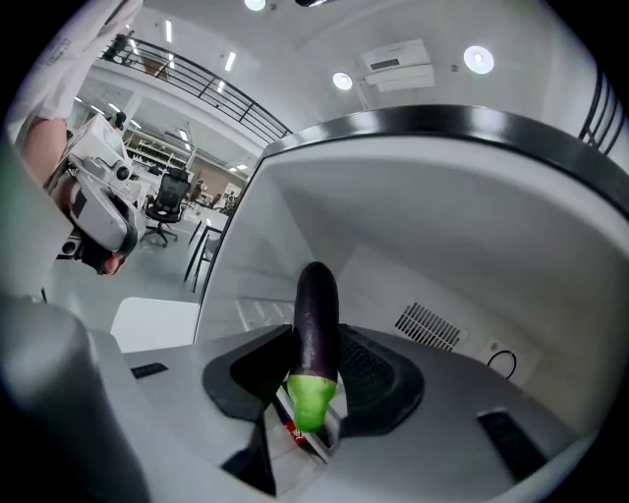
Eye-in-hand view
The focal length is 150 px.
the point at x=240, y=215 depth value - 13.6 centimetres
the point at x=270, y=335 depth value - 8.2 centimetres
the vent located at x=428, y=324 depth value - 15.7 centimetres
